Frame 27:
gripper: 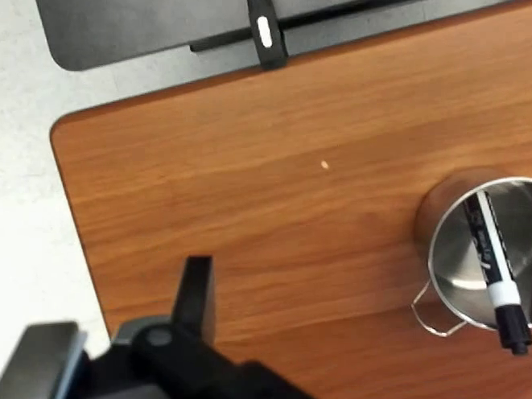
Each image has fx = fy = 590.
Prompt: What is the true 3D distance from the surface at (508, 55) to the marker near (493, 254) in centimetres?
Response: 13.9

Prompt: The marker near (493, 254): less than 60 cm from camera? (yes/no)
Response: yes

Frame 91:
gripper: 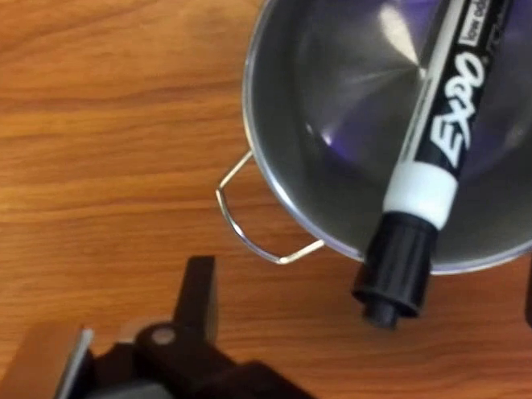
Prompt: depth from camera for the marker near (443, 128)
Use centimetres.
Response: 16.3

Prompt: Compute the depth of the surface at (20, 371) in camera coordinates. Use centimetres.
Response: 10.1

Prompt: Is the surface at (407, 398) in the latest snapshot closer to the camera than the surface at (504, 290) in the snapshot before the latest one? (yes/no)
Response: yes

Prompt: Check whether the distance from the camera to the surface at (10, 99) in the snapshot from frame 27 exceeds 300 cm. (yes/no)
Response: no

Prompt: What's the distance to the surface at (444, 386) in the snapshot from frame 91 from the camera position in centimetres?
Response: 24.8

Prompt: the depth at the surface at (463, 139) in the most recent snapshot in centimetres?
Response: 16.4

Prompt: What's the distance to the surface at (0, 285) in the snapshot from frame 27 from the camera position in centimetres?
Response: 133.4

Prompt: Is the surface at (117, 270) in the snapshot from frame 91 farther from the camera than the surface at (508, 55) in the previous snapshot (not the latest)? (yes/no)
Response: no

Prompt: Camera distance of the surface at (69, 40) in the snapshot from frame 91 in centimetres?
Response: 23.9

